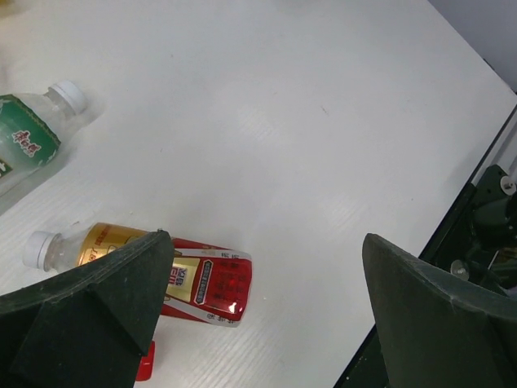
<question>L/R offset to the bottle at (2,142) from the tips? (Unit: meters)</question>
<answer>0.211m left, more or less.</answer>
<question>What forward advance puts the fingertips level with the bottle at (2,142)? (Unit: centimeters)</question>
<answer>Approx. 12.3cm.</answer>
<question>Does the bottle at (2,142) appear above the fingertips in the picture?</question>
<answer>Yes.</answer>
